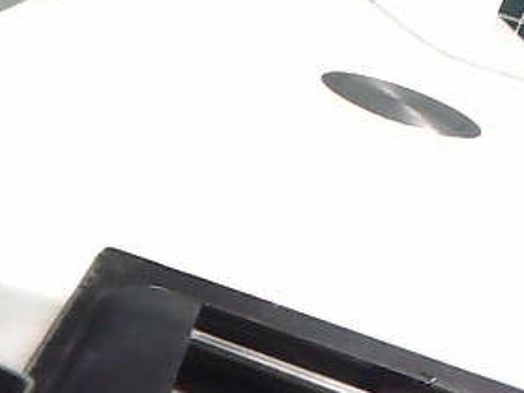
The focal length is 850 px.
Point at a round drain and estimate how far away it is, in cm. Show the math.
Pixel: (397, 103)
Opposite edges: (322, 78), (480, 130)
Size in pixels = sqrt((480 - 322)^2 + (130 - 78)^2) = 166 px
Actual size: about 16.3 cm
Depth = focal length * actual size / size in pixels = 850 * 16.3 / 166 = 83.5 cm
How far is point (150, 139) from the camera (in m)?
0.572
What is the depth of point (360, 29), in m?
1.173
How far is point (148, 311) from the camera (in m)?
0.361
